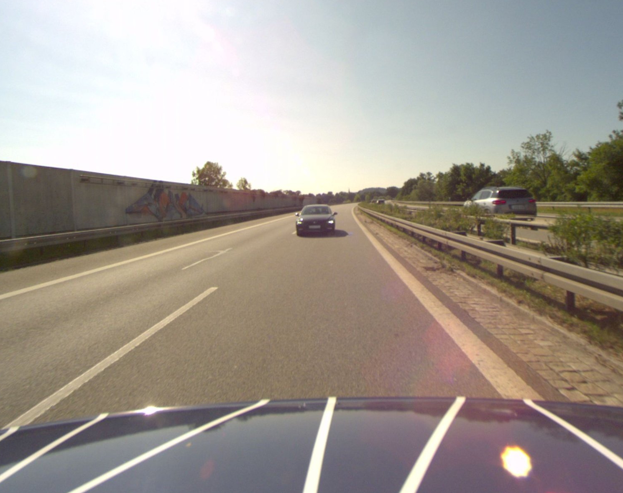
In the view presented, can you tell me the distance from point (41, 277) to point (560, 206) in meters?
14.2

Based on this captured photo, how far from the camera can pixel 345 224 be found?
25.4 meters

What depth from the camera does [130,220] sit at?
66.7ft

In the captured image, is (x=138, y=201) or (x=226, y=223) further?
(x=226, y=223)

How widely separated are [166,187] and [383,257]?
18.1 metres

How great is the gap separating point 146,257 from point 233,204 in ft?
85.0

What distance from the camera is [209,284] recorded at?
825 cm

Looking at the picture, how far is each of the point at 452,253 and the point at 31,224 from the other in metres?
14.2

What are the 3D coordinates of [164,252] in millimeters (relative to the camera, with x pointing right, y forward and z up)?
(-5239, 14161, -146)

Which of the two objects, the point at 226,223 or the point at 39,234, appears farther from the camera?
the point at 226,223

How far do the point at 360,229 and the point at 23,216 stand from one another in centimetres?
1426

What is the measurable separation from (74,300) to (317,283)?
4482mm

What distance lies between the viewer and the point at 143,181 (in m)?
21.6

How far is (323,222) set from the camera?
1721cm

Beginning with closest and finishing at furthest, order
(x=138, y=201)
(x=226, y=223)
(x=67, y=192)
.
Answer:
(x=67, y=192) → (x=138, y=201) → (x=226, y=223)

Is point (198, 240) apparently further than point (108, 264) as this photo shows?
Yes

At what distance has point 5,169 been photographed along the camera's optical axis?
42.4 ft

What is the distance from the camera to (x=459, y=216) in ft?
36.5

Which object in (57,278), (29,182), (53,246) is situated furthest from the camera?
(29,182)

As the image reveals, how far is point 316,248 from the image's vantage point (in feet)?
44.8

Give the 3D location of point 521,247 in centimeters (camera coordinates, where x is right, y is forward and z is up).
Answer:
(497, 875, 0)

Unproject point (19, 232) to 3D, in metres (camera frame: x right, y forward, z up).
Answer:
(-9.87, 13.54, 0.56)

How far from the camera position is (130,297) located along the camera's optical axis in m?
7.44
